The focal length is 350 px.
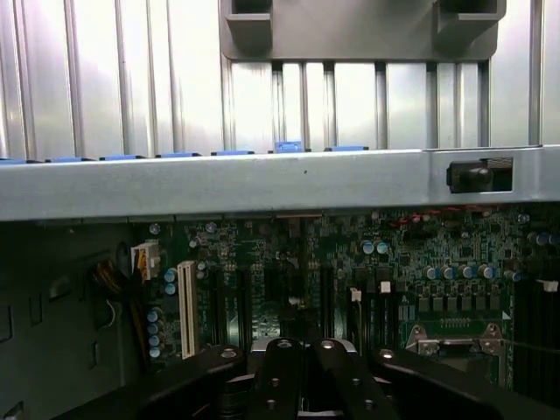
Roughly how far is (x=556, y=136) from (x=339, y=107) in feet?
0.555

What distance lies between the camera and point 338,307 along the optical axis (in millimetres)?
255

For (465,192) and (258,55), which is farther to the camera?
(258,55)

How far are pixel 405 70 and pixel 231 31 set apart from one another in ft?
0.441

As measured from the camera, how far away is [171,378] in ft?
0.288

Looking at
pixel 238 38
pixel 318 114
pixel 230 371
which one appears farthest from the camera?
pixel 318 114

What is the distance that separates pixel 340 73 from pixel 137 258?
0.200 metres

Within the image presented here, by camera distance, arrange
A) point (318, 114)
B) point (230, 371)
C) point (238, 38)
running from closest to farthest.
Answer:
point (230, 371), point (238, 38), point (318, 114)

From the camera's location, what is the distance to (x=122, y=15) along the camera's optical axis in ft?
0.850

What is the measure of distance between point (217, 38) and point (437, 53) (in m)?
0.167

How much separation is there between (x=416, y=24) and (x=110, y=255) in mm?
274

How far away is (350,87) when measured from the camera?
265 mm

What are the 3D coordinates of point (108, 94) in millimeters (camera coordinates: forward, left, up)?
(261, 130, 92)

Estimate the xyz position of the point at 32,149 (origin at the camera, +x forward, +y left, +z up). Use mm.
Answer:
(262, 190, 50)

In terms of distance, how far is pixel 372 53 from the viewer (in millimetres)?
259

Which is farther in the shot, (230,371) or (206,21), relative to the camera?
(206,21)

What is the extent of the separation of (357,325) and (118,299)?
0.163 metres

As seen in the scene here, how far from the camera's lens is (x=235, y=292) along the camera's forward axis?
0.840 feet

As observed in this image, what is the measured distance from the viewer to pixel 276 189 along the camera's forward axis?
0.101 metres

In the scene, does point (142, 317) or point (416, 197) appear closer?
point (416, 197)

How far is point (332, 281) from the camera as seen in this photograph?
0.249 meters

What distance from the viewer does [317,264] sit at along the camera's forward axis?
25.4cm

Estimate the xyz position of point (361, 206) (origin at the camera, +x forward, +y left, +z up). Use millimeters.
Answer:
(102, -24, 2)
